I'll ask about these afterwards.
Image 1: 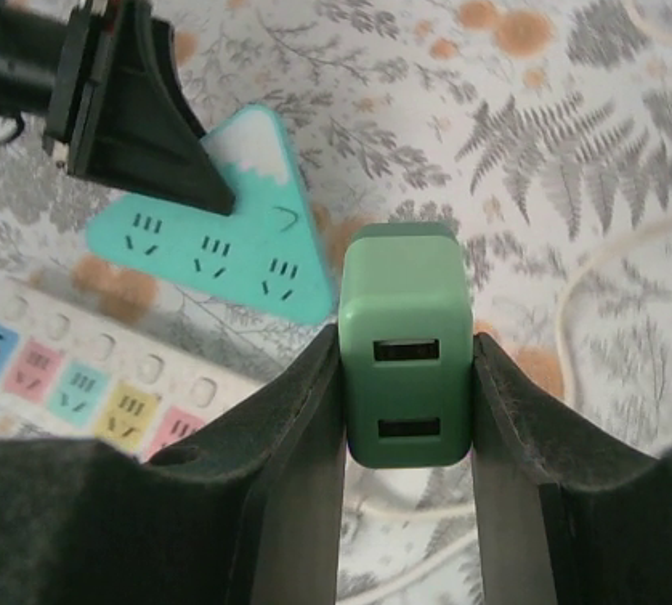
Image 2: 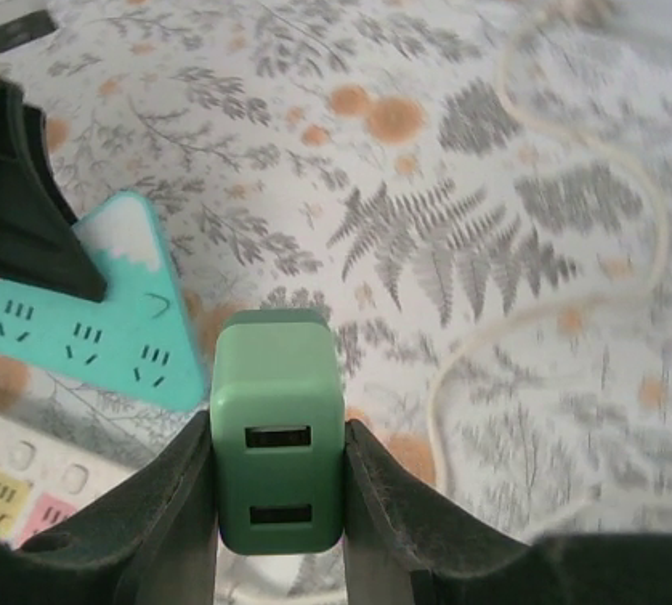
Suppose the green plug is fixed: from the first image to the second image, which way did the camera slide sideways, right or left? right
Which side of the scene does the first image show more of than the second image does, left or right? left
